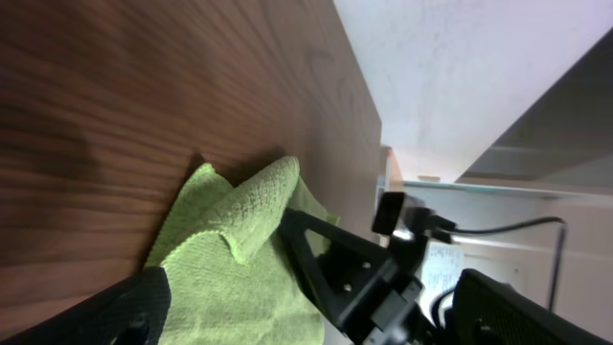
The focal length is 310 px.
1. Is the gripper going to be short of the cloth at pixel (215,209) even after moving 6in in the direction it points? Answer in JSON.
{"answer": false}
2. Which direction, left or right, aligns the end effector with the cloth at pixel (215,209)? Answer in JSON.
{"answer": "left"}
